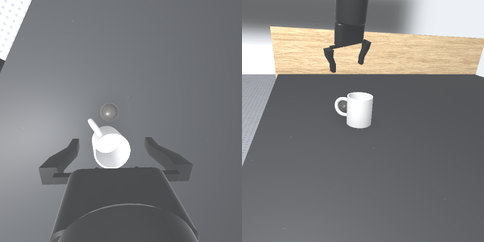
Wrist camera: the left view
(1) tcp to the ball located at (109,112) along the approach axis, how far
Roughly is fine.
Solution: 11 cm.
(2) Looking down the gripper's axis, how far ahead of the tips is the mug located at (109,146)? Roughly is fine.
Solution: 13 cm.
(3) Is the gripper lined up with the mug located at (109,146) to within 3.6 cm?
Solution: Nope.
